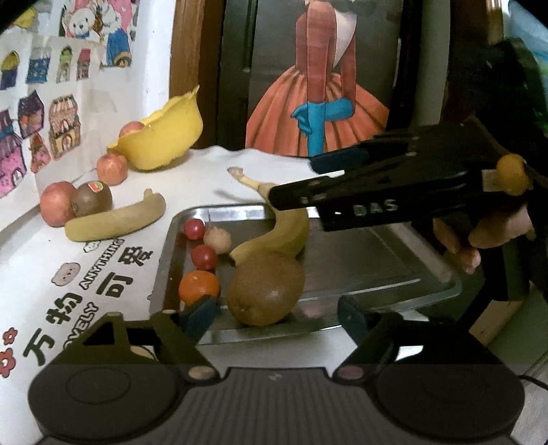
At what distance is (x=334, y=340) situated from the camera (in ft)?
0.582

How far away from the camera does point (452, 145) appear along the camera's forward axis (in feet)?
0.363

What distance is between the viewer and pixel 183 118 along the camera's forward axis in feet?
1.311

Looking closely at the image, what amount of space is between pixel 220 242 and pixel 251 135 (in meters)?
0.706

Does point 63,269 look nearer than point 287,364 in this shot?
No

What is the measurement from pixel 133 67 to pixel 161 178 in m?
0.315

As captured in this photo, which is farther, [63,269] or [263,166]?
[263,166]

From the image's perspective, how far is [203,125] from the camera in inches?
25.60

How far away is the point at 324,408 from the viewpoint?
4.3 centimetres

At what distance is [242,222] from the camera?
0.316 m

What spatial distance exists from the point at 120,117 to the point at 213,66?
1.118ft

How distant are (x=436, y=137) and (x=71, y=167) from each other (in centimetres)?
49.5

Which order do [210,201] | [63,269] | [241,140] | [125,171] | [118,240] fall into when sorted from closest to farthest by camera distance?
1. [63,269]
2. [118,240]
3. [210,201]
4. [125,171]
5. [241,140]

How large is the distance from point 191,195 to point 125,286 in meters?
0.206

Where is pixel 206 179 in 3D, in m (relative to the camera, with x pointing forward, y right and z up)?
(0.434, -0.125, 0.103)

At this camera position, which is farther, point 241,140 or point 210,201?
point 241,140

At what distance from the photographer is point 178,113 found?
38.4 centimetres

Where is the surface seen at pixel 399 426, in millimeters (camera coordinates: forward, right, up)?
(35, 24, -37)

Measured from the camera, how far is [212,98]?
0.682 metres

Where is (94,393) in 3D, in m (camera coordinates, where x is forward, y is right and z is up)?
(0.039, -0.042, -0.036)

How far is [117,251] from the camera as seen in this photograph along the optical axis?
0.242 m

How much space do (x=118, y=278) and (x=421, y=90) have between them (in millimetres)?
1232

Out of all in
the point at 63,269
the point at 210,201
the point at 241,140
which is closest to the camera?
the point at 63,269
